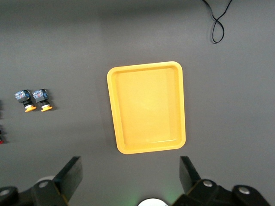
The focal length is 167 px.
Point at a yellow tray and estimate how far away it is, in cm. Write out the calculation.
Position in the image: (147, 107)
Edge pixels: (143, 64), (152, 151)
Size in the image = √((152 - 143)² + (151 - 64)²) = 87 px
True size ≈ 33.9 cm
Distance from the camera = focal length · true size / size in the image = 167 · 33.9 / 87 = 65.1 cm
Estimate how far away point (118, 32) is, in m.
0.578
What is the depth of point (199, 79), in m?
0.617
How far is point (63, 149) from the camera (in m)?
0.674
